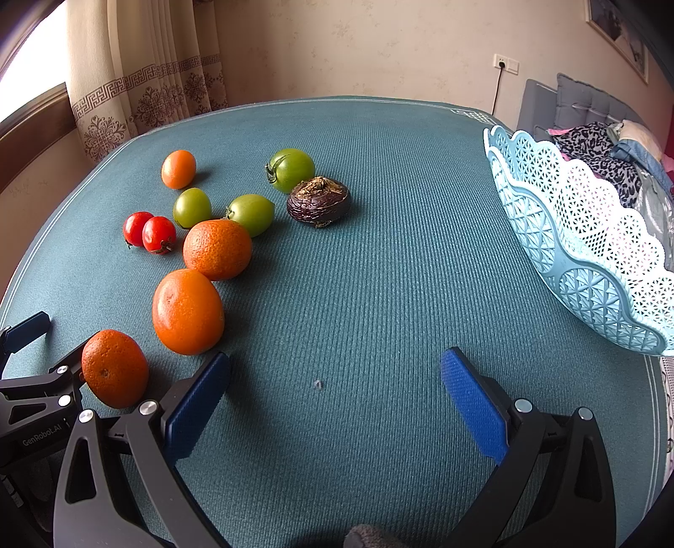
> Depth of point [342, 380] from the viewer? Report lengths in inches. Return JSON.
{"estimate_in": 4.2}
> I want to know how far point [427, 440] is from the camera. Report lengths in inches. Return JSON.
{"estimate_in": 3.4}
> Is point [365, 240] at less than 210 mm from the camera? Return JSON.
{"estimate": true}
